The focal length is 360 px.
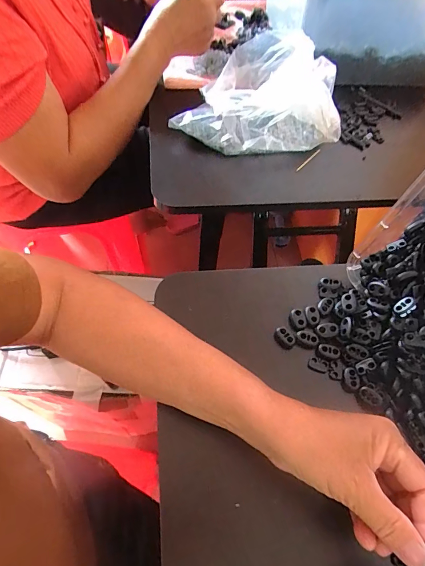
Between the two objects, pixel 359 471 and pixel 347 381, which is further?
pixel 347 381

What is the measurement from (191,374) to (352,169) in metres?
0.372

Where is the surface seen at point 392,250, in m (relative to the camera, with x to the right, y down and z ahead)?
(0.179, -0.032, 0.358)

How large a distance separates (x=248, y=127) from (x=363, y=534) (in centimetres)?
42.8

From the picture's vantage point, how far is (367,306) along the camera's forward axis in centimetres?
35.4

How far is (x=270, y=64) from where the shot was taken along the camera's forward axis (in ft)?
1.626

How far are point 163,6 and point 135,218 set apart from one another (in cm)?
63.2

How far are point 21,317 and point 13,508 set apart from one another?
131mm

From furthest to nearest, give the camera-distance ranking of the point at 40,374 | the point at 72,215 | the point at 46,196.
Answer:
the point at 72,215, the point at 40,374, the point at 46,196

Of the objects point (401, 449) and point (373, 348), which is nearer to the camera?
point (401, 449)

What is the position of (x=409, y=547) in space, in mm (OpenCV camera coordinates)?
(121, 162, 220)

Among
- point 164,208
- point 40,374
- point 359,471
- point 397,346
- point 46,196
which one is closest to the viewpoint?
point 359,471

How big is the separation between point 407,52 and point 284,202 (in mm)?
349

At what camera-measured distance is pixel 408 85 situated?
0.604 meters

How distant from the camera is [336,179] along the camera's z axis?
0.472 m

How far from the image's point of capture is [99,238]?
2.978ft

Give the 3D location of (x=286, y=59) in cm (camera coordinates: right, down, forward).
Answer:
(9.5, -28.8, 46.4)

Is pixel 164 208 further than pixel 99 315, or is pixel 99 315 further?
pixel 164 208

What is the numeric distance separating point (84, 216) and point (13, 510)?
1.865 feet

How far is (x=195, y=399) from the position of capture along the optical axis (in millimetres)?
274

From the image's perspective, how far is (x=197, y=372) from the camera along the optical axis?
0.270 meters

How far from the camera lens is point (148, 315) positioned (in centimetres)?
29.4

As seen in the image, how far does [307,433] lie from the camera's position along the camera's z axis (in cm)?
24.1
